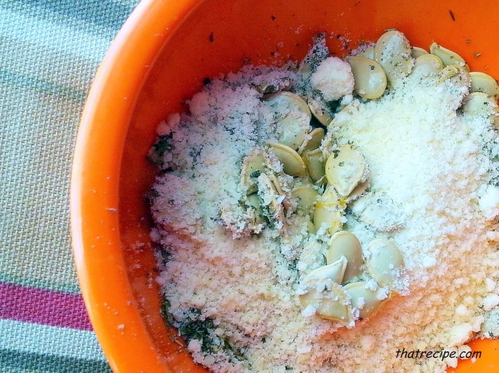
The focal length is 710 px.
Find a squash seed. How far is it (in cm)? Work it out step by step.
Position in the image: (290, 117)
Opposite edges: (281, 91), (298, 145)
Span in the image = sqrt((298 - 281)^2 + (145 - 91)^2) = 57 px
Actual span ≈ 1.8 cm
Depth = focal length * actual span / span in the image = 710 * 1.8 / 57 = 22.4 cm
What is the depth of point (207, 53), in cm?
21.8
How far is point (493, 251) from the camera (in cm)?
23.1
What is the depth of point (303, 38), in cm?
23.4
